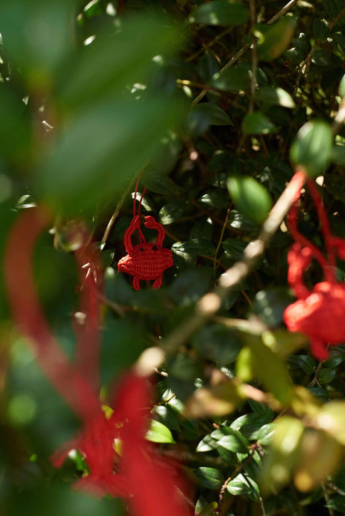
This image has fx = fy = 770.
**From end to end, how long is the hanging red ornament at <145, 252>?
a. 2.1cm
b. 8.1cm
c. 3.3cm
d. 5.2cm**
b. 8.1cm

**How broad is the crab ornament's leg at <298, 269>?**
0.9cm.

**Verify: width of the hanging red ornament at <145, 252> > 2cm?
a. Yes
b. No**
a. Yes

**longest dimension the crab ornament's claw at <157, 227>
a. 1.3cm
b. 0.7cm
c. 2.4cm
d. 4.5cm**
c. 2.4cm

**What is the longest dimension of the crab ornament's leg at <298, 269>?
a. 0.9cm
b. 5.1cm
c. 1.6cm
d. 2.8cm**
d. 2.8cm

